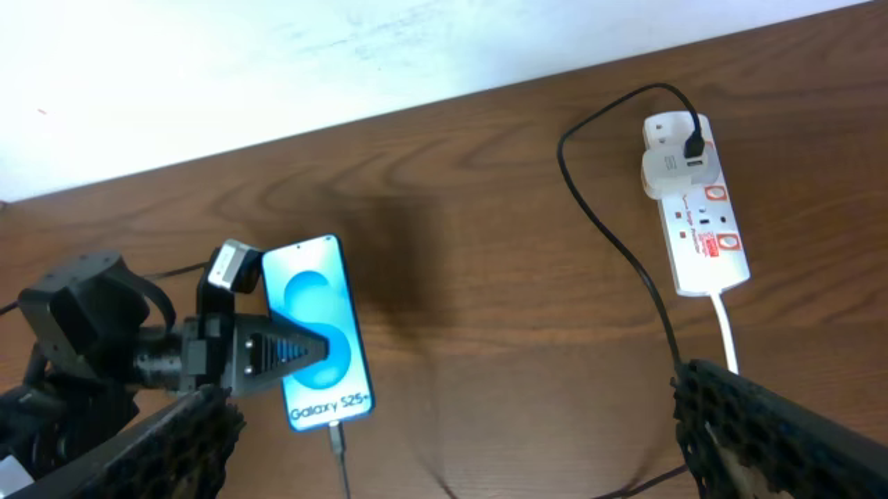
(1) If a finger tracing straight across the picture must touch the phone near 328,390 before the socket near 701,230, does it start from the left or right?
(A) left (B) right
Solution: A
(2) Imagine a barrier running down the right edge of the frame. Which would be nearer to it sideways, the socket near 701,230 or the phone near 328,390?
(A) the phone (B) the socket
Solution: B
